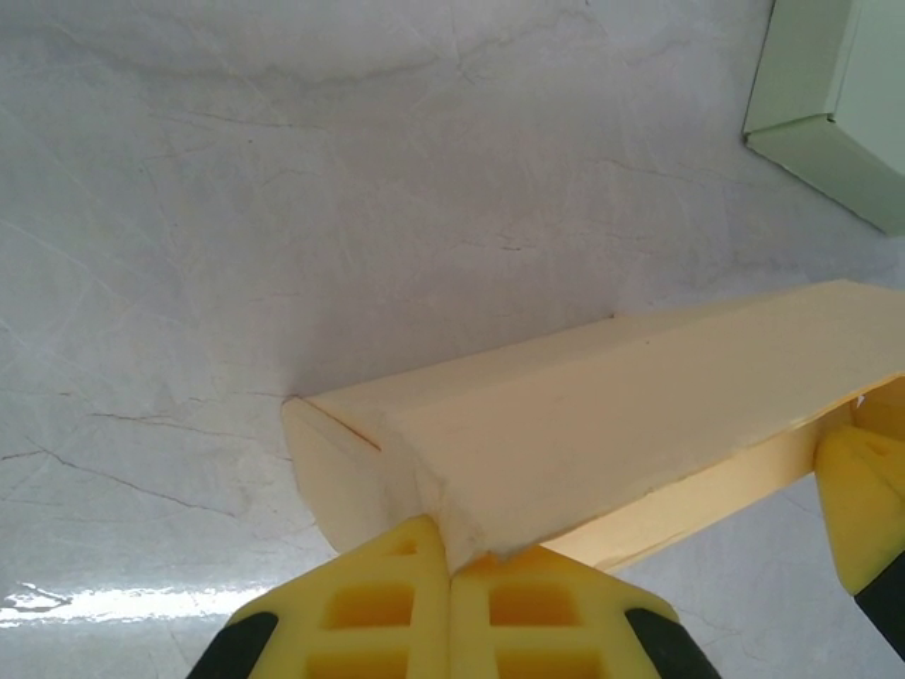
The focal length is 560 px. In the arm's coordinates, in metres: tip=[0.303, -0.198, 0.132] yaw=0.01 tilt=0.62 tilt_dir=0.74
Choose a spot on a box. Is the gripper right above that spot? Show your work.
Box: at (622, 410)
Going straight down, the gripper lands at: (326, 454)
Error right in the image ≈ 0.033 m
Error up in the image ≈ 0.022 m
Image right, in the arm's axes = (cos(yaw), sin(yaw)) = (cos(0.01), sin(0.01)) = (1.000, 0.010)
Image up, in the arm's axes = (-sin(yaw), cos(yaw)) = (-0.010, 1.000)
Move = error right · image right + error up · image up = 0.033 · (1.000, 0.010) + 0.022 · (-0.010, 1.000) = (0.033, 0.022) m
Target = tip + move = (0.303, -0.198) + (0.033, 0.022) = (0.336, -0.176) m
Length of the move = √(0.033² + 0.022²) = 0.040 m
Lined up (within 0.02 m)? 0.040 ≥ 0.02, so no
